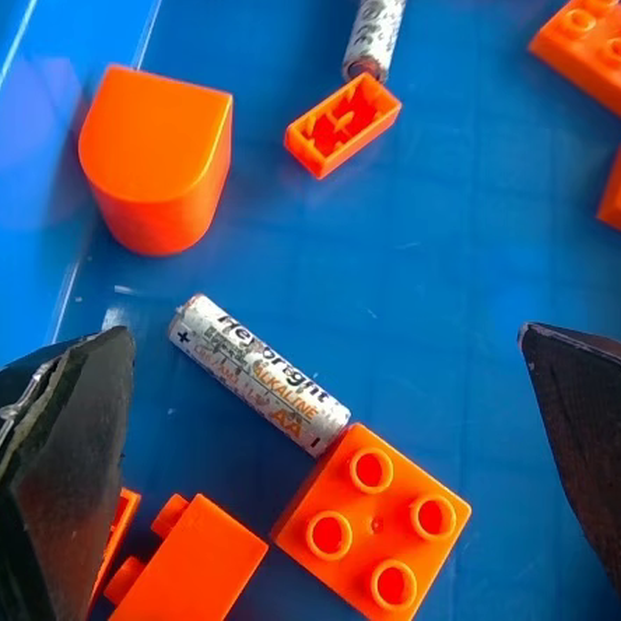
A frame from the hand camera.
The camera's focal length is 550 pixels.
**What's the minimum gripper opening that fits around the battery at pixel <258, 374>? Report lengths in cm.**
About 1.3 centimetres, judging by the image.

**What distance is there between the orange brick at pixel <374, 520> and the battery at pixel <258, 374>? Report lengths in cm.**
Roughly 3.9 centimetres in a straight line.

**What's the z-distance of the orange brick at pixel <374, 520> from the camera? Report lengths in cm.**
Around 11.1 centimetres.

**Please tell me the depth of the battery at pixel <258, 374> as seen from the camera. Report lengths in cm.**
It's 12.5 centimetres away.

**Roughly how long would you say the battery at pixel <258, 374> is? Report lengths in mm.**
Around 46 millimetres long.

